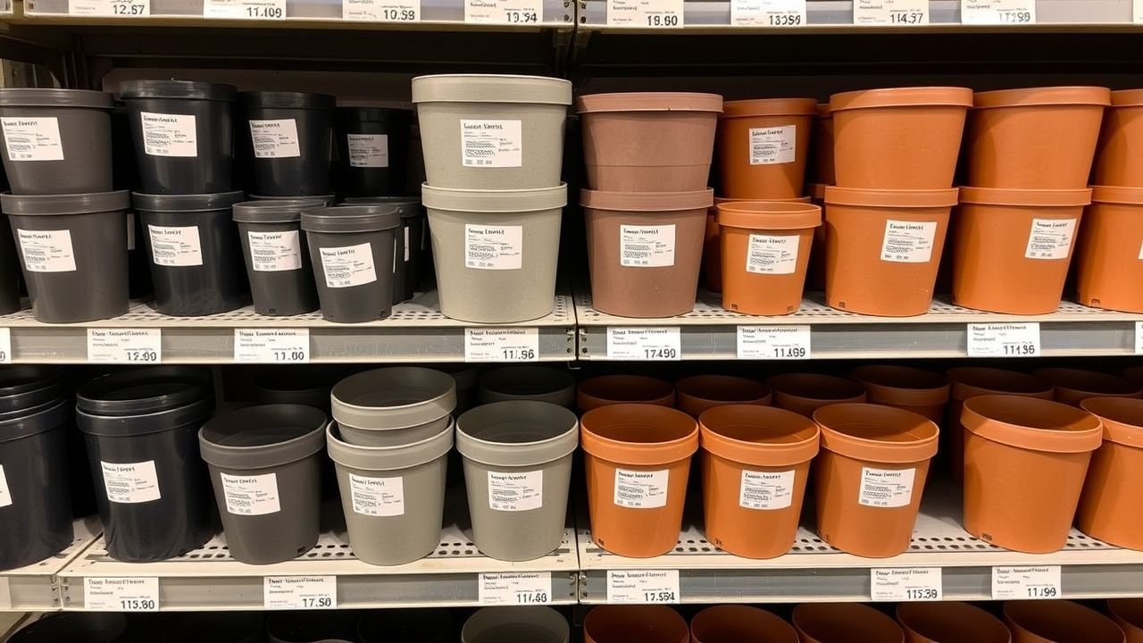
please estimate depth for the white paper tag @ (121, 594)
I need it in centimetres. Reply in plain English.
The white paper tag @ (121, 594) is at a depth of 104.1 centimeters.
Let me know the depth of the price tag @ (272, 346). I need it in centimetres. Reply in plain English.
The distance between the camera and the price tag @ (272, 346) comes out to 100.7 centimeters.
How far does the orange plastic pot @ (1025, 469) lie from the point of view of this shot? I need it in centimetres. Reply in plain English.
The camera sees the orange plastic pot @ (1025, 469) at a depth of 105.7 centimeters.
Where along the depth axis is the point at (884, 493), counting from the camera? I need it in centimetres. Reply in plain English.
Along the camera's viewing axis, the point at (884, 493) is 105.3 centimeters out.
